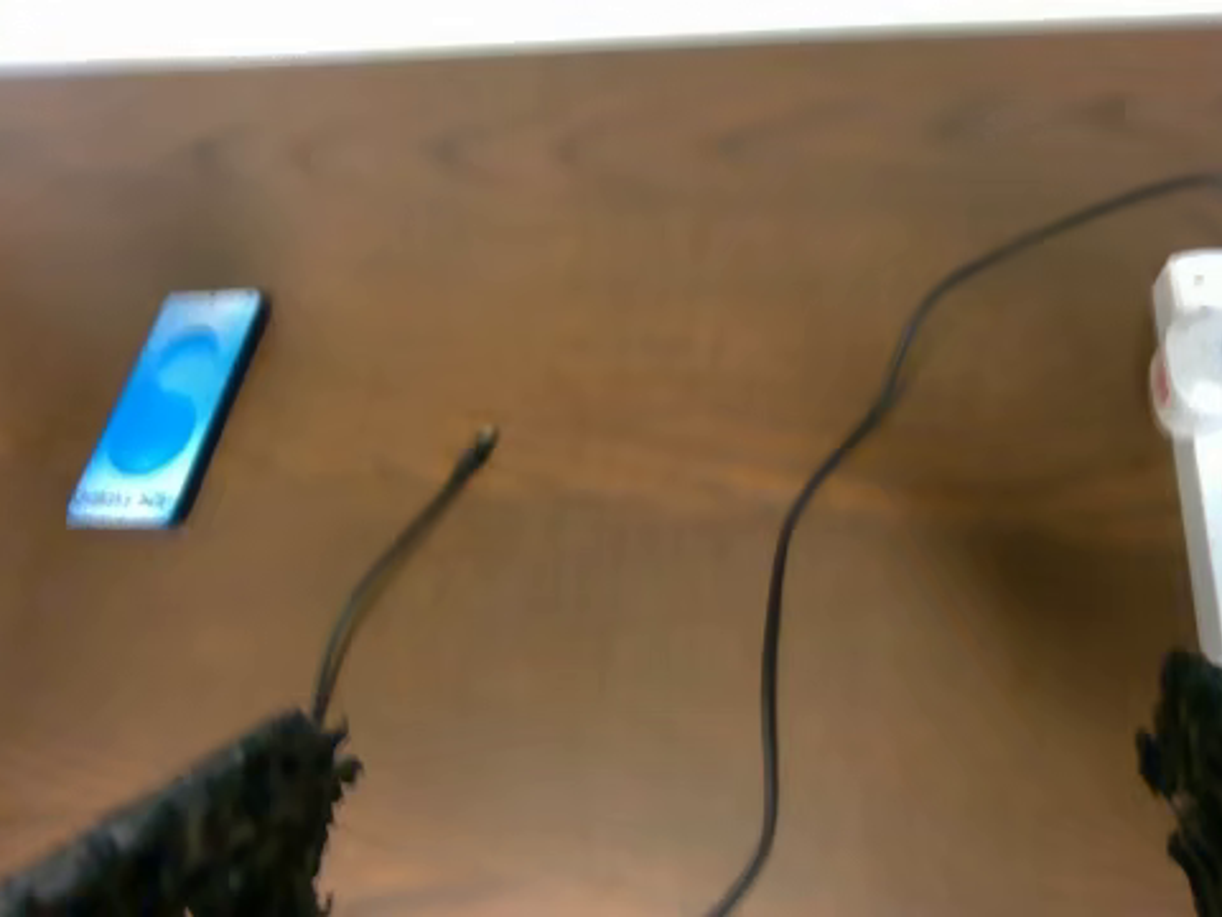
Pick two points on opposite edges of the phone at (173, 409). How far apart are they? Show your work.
Actual size: about 15.5 cm
Edges: (120, 526), (227, 292)
Size in pixels = sqrt((227 - 120)^2 + (526 - 292)^2) = 257 px
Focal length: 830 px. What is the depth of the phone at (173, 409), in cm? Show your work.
Distance = focal length * actual size / size in pixels = 830 * 15.5 / 257 = 50.1 cm
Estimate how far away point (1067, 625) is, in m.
0.36
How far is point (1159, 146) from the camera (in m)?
0.47
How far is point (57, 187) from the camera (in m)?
0.61
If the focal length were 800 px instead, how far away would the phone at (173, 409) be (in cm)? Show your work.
Distance = focal length * actual size / size in pixels = 800 * 15.5 / 257 = 48.2 cm
